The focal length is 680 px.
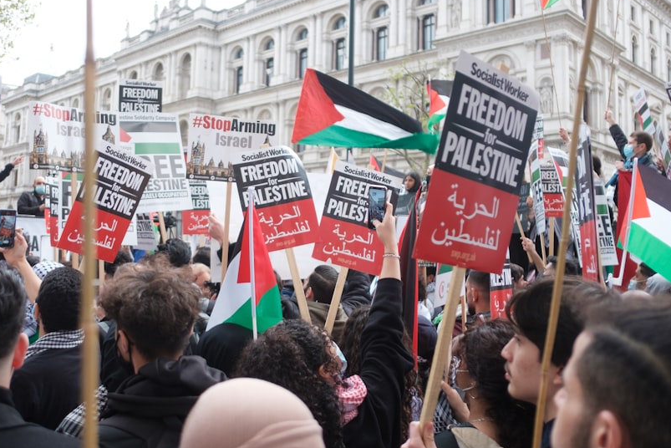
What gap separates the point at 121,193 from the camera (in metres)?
4.85

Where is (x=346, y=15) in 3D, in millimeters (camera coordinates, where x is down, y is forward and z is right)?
(-11958, 38661, 618)

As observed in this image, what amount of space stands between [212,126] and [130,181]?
4.28ft

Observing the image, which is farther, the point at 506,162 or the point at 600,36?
the point at 600,36

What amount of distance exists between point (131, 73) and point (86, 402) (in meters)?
52.2

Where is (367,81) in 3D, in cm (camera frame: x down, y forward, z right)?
(-779, 3695, 173)

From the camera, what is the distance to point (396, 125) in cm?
436

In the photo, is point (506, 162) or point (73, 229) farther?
point (73, 229)

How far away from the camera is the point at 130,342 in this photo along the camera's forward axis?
2.31 meters

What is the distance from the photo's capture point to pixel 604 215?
6.10 meters

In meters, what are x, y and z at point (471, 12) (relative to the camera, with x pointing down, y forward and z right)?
(-9.97, 32.06, 6.43)

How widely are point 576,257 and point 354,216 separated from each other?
15.9 feet

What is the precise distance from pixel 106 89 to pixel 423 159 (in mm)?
29869

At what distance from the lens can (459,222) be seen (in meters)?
2.48

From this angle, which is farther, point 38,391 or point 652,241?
point 652,241

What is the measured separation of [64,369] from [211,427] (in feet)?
5.63

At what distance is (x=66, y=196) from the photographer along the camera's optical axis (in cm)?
821

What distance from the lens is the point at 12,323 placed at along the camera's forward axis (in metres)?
1.76

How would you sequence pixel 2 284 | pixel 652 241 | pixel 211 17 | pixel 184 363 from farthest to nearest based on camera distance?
pixel 211 17, pixel 652 241, pixel 184 363, pixel 2 284

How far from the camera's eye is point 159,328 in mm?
2249

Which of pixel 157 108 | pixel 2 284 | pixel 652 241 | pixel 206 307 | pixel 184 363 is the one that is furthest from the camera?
pixel 157 108

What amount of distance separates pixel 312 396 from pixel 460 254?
741mm

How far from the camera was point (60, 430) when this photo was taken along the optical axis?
2.18 meters
